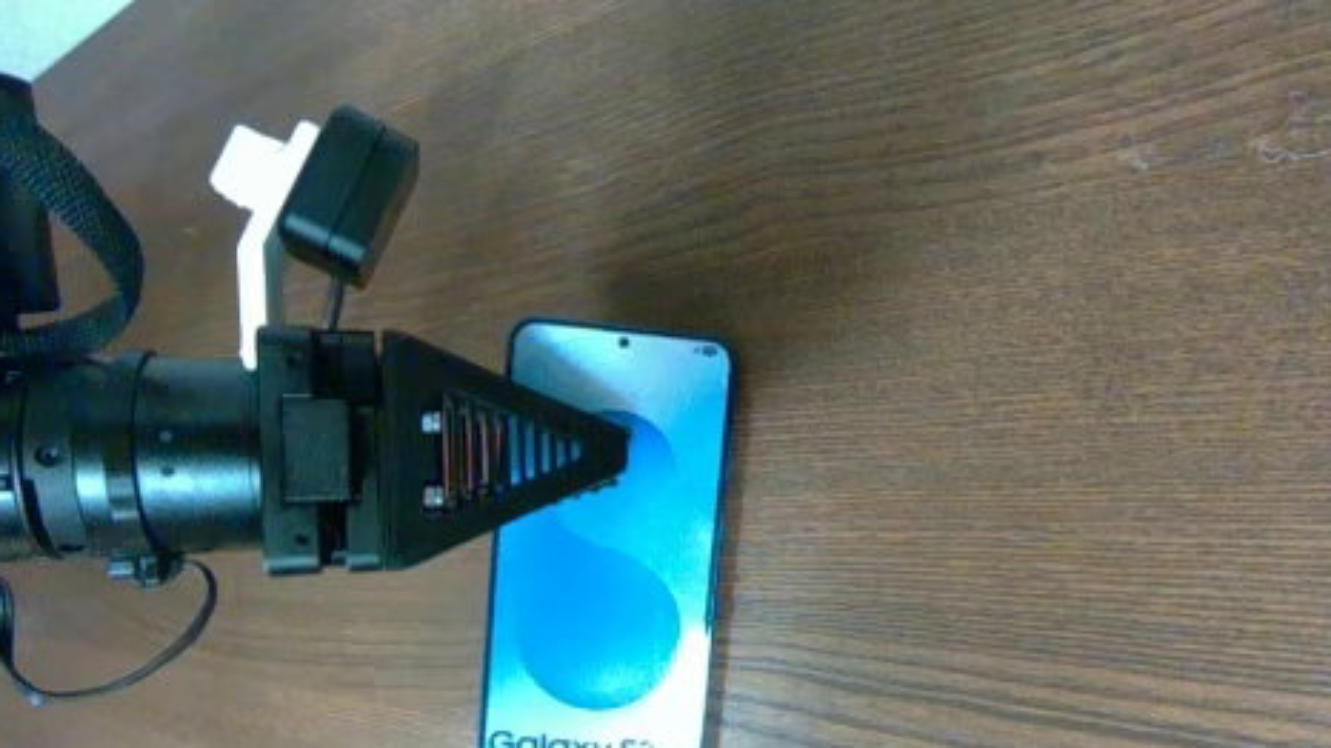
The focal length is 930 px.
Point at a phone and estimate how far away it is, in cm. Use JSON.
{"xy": [604, 561], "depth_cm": 32.0}
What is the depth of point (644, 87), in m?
0.344
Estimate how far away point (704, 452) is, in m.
0.316
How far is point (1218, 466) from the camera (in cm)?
23.2
